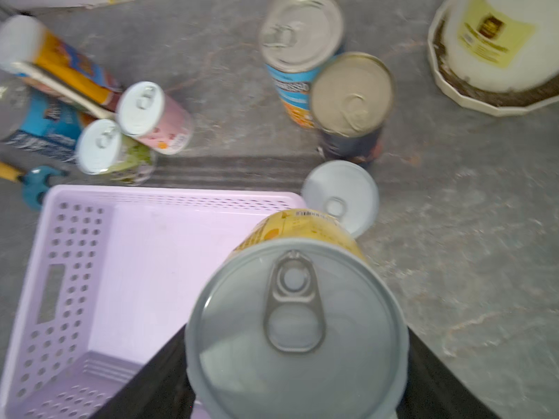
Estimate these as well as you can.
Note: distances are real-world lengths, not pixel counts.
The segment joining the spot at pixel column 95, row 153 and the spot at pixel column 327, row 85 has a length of 0.316 metres.
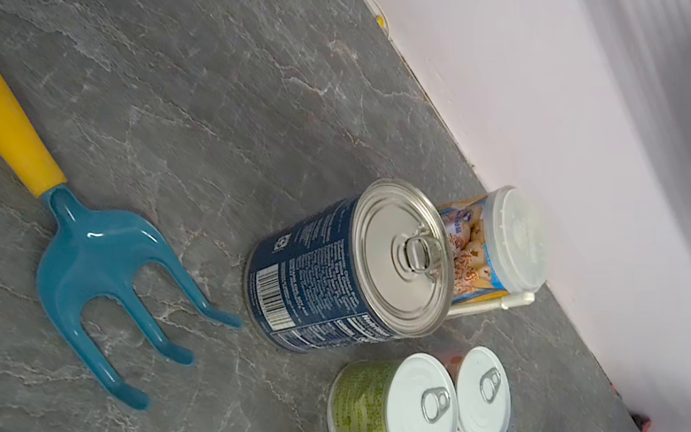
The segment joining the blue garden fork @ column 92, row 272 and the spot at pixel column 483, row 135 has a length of 0.436 metres.
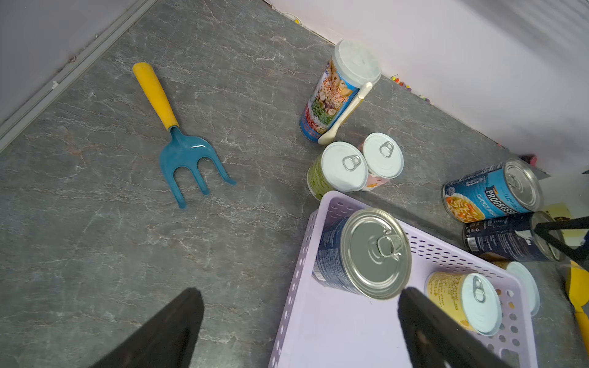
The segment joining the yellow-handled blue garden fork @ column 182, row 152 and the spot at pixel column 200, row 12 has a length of 0.274 metres.
